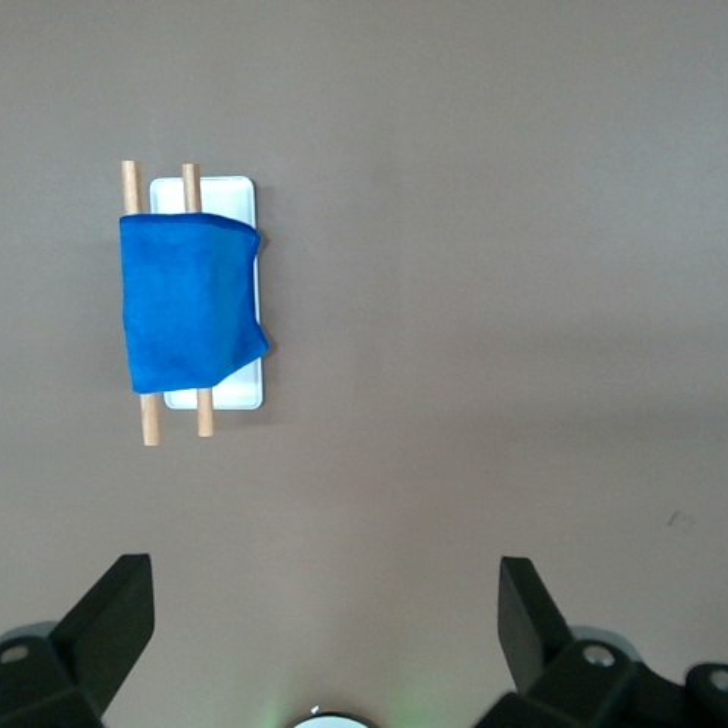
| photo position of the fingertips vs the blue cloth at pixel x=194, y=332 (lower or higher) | lower |
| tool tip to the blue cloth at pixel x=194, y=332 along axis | 35.5 cm |
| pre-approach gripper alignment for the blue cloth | 13.7 cm to the left and 6.4 cm up |
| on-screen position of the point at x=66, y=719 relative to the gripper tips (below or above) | below |
